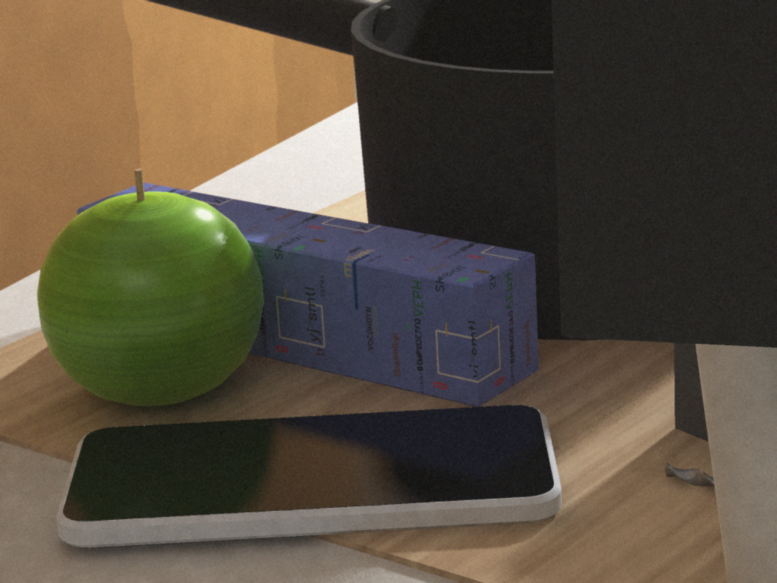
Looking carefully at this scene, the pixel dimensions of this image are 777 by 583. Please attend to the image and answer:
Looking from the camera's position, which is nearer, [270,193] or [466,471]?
[466,471]

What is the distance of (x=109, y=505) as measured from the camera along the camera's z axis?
0.616 metres

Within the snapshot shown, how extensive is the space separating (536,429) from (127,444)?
0.125 m

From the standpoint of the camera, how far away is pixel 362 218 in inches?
34.60

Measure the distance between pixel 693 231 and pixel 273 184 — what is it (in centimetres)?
49.8

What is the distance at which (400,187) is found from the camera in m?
0.757

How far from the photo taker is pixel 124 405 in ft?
2.316

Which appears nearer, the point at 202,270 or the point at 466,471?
the point at 466,471

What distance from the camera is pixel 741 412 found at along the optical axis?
51.8 centimetres

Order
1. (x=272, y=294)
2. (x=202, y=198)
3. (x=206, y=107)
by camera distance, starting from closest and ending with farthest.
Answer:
(x=272, y=294)
(x=202, y=198)
(x=206, y=107)

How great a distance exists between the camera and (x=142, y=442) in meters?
0.656

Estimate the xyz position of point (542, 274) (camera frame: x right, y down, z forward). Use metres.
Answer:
(0.053, -0.006, 0.732)

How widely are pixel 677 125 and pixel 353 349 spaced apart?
280 mm

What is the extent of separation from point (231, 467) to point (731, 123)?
24.1 centimetres

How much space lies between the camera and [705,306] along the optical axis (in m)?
0.459

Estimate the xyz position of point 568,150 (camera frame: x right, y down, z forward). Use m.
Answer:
(0.038, -0.030, 0.455)

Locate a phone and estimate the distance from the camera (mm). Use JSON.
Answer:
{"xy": [310, 476], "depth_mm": 627}

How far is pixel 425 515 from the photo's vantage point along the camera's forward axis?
606 mm
